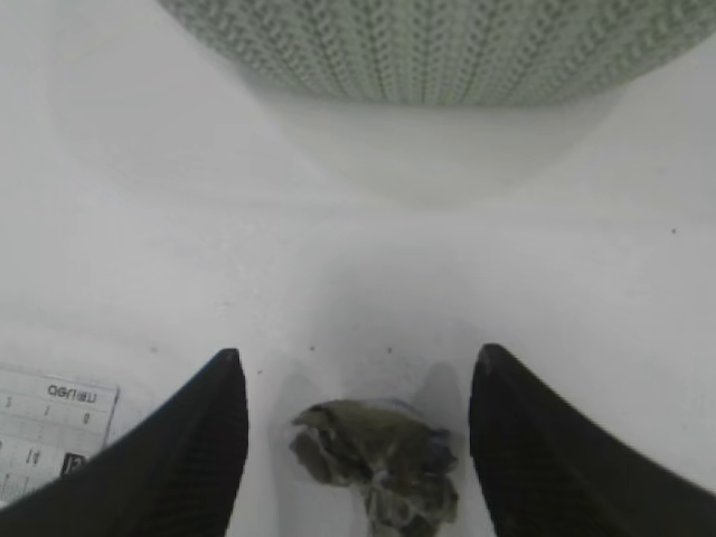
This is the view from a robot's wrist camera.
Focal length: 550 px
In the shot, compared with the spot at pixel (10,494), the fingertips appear higher.
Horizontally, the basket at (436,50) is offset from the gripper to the right.
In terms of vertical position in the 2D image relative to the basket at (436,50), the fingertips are further down.
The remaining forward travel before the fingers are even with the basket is 13 mm.
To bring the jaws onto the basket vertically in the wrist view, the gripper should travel 64 mm up.
